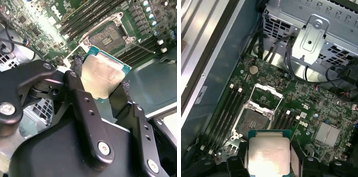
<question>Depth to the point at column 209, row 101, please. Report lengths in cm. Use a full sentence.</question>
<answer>The camera is 26.7 cm from the point at column 209, row 101.</answer>
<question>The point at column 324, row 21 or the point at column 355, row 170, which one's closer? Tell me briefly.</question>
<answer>The point at column 355, row 170 is in front.</answer>
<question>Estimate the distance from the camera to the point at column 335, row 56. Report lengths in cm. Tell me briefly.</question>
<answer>The point at column 335, row 56 sits about 31.1 cm away.</answer>
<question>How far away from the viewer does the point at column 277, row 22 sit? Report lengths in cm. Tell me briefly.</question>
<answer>I'd estimate 28.0 cm.</answer>
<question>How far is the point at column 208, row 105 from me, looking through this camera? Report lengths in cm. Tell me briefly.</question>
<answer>Around 27.4 cm.</answer>
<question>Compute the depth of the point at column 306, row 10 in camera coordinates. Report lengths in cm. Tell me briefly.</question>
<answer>I'd estimate 26.7 cm.</answer>
